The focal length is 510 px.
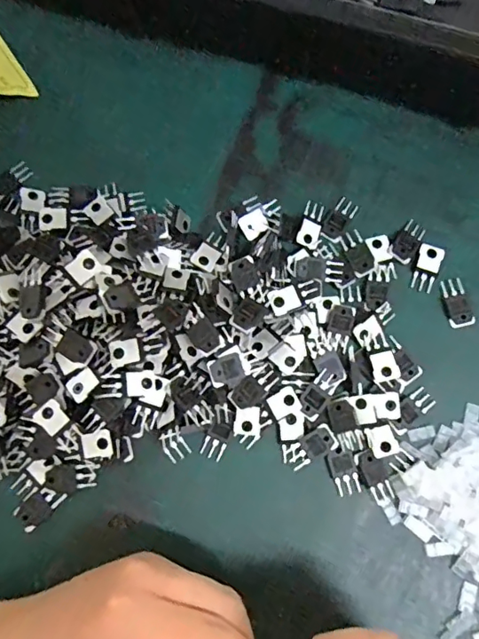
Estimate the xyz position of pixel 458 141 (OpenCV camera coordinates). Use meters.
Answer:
(0.152, -0.124, 0.353)

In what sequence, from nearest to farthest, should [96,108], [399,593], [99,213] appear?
[399,593] → [99,213] → [96,108]

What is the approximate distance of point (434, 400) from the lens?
12.26 inches

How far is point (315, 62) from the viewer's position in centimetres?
36.3

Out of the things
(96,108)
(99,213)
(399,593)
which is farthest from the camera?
(96,108)

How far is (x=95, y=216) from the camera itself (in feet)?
1.08

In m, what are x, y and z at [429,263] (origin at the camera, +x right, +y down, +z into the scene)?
(0.124, -0.037, 0.330)

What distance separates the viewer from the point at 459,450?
296 millimetres

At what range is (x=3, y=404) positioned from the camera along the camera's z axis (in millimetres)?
296

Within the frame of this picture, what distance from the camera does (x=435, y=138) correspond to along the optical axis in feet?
1.16

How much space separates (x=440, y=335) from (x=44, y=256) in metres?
0.25

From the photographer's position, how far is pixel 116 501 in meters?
0.30

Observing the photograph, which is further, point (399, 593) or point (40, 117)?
point (40, 117)

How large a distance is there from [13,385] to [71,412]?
0.04m

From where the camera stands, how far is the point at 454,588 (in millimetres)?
288

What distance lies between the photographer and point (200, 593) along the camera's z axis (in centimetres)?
23.9

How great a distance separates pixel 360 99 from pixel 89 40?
8.11 inches

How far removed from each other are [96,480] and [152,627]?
0.334ft

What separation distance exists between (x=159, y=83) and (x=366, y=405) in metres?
0.27

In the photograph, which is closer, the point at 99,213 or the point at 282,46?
the point at 99,213

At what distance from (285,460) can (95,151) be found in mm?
246

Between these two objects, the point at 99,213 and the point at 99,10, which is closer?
the point at 99,213

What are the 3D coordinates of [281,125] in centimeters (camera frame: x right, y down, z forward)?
(3.0, -13.8, 36.1)
